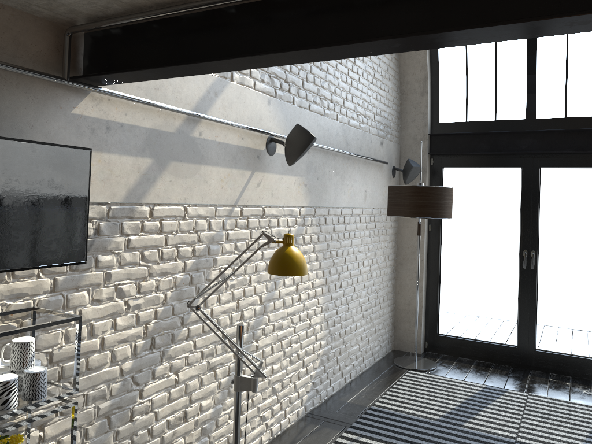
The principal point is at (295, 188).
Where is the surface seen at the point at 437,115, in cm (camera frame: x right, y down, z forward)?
(173, -89, 622)

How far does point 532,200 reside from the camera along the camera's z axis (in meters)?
5.70

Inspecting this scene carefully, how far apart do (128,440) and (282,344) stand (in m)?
1.52

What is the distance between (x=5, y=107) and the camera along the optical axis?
1.97 meters

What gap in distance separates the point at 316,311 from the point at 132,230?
88.2 inches

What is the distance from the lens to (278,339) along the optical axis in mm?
3812

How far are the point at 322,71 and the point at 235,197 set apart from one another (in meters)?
1.64

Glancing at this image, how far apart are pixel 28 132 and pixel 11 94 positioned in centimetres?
16

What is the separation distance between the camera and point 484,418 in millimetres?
4268

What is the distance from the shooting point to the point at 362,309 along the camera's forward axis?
17.4 ft

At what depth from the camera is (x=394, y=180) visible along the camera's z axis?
6152 mm

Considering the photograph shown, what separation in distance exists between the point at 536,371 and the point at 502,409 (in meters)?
1.40

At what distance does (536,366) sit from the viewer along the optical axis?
18.4 ft

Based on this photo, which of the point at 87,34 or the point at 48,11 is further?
the point at 87,34

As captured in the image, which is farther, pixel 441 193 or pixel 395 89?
pixel 395 89

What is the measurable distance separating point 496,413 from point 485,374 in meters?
1.09

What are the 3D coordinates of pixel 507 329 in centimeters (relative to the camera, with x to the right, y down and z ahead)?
(310, 207, 749)

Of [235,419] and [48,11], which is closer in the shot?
[48,11]

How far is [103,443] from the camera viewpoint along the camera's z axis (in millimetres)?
2412

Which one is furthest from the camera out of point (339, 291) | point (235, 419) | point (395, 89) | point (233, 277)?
point (395, 89)

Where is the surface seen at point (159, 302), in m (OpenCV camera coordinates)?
(-0.72, 0.61, 2.72)

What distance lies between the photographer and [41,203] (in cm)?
169

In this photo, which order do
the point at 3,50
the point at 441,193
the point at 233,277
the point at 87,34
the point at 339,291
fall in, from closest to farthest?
the point at 3,50, the point at 87,34, the point at 233,277, the point at 441,193, the point at 339,291
